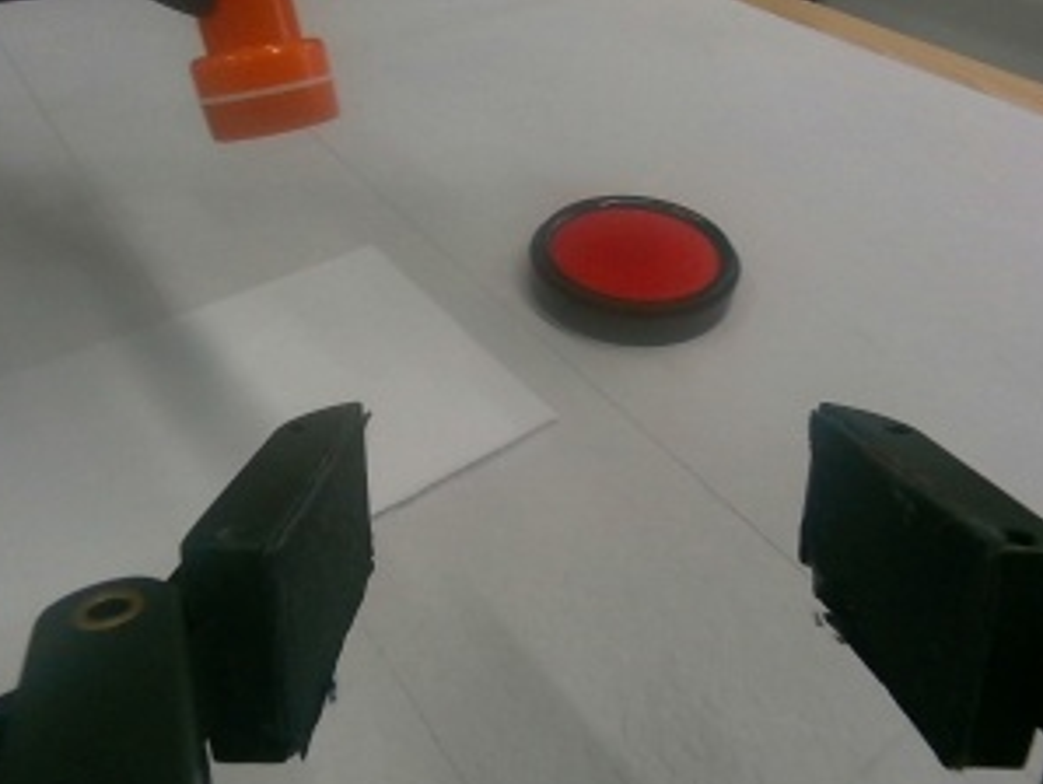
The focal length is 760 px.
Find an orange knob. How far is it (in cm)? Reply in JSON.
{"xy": [260, 75], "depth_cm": 13.4}
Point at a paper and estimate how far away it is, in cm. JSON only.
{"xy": [82, 456], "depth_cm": 20.0}
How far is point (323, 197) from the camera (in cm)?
29.3
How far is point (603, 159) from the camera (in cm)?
32.0
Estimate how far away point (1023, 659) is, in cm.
6.7
